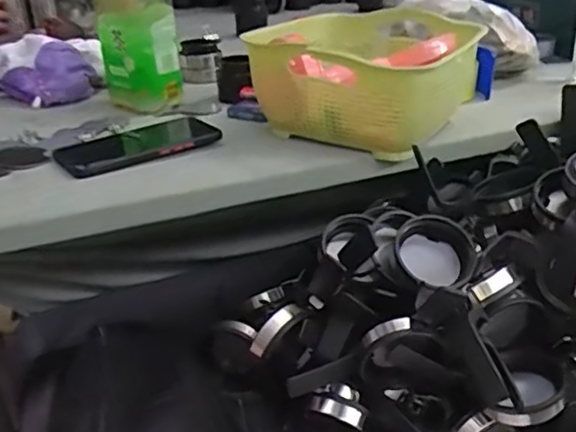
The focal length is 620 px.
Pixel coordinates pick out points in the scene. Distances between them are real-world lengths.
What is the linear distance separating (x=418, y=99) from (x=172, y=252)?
0.36 m

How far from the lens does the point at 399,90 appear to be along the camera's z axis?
61.7cm

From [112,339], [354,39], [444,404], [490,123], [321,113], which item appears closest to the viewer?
[444,404]

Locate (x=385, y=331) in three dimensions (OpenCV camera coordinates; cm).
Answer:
(7.6, 9.0, 47.2)

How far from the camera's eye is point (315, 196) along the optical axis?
26.60 inches

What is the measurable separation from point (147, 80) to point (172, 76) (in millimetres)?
32

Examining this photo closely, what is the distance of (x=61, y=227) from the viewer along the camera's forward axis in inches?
22.07

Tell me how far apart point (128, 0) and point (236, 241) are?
33.7 cm

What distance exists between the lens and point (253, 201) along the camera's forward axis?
63.0 centimetres

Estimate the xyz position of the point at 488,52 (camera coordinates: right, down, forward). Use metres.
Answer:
(0.267, -0.214, 0.830)

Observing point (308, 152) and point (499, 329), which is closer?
point (499, 329)

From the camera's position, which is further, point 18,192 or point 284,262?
point 284,262

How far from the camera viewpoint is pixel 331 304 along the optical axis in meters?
0.52

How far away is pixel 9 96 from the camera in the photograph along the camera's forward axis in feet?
3.09

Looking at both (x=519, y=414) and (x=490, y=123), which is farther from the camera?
(x=490, y=123)

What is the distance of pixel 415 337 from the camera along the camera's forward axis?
18.47 inches

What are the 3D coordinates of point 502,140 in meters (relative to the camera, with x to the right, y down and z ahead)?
(0.252, -0.087, 0.720)

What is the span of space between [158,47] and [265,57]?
0.21 metres

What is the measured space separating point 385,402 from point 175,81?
0.53 meters

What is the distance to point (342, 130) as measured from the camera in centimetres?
67.0

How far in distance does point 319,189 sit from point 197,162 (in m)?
0.13

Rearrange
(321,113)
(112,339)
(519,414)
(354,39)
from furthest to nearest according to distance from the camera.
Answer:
(354,39) > (321,113) > (112,339) > (519,414)

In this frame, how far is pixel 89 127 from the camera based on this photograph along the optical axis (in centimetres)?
77.9
